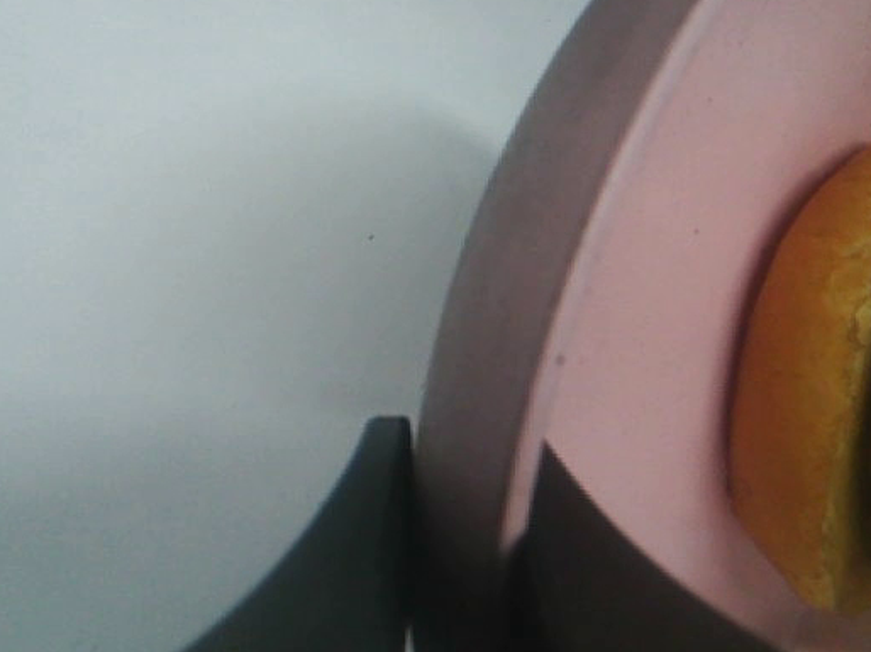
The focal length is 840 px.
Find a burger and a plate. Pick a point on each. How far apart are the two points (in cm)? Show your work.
Burger: pixel (836, 407), depth ~ 14.5 cm
Plate: pixel (649, 270), depth ~ 13.7 cm
Gap in the image plane ~ 4.1 cm
Depth gap = 14.5 - 13.7 = 0.8 cm
Total distance = sqrt(gap in the image plane**2 + depth gap**2) = sqrt(4.1**2 + 0.8**2) = 4.2 cm
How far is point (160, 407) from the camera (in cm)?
22.6
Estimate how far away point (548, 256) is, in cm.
8.5
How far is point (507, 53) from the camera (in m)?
0.31
